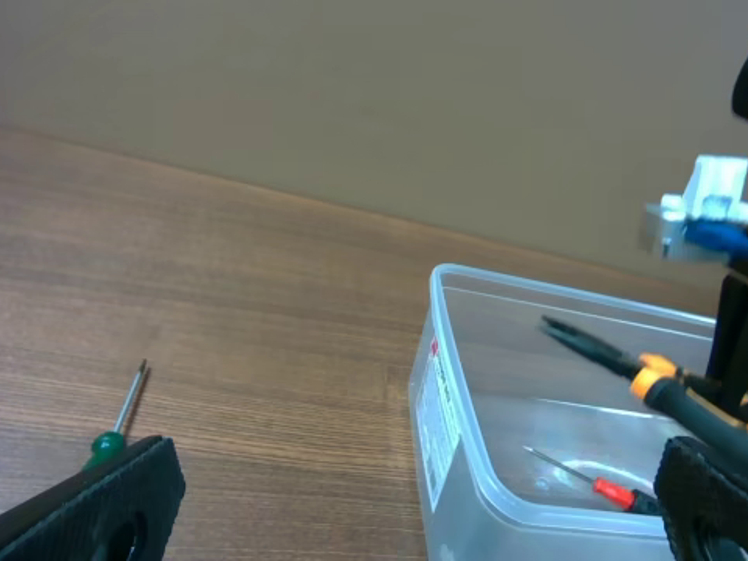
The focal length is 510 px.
Suppose the red-handled screwdriver at pixel column 631, row 499 and the green screwdriver at pixel column 105, row 444 swapped positions. From the camera's view, which side of the red-handled screwdriver at pixel column 631, row 499 would the green screwdriver at pixel column 105, row 444 sit on, left or right?
a. right
b. left
Answer:
a.
Does the red-handled screwdriver at pixel column 631, row 499 lie within pixel columns width / 2 to width?
a. no
b. yes
Answer:
b.
Taking leftward in the camera view as positive, is the sideways position of the green screwdriver at pixel column 105, row 444 minus that of the gripper positive or negative?
a. positive
b. negative
Answer:
a.
